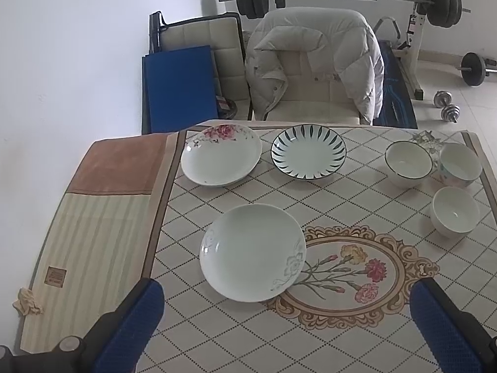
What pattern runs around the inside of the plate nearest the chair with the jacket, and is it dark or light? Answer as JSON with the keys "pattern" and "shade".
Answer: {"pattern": "stripes", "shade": "dark"}
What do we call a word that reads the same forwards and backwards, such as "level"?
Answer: A word like that is called a palindrome.
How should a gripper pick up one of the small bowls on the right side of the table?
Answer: Grip it gently by the rim or sides and keep it level, since it looks breakable.
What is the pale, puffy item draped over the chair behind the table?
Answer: It looks like a padded jacket.
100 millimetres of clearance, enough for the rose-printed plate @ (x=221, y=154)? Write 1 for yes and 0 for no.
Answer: 0
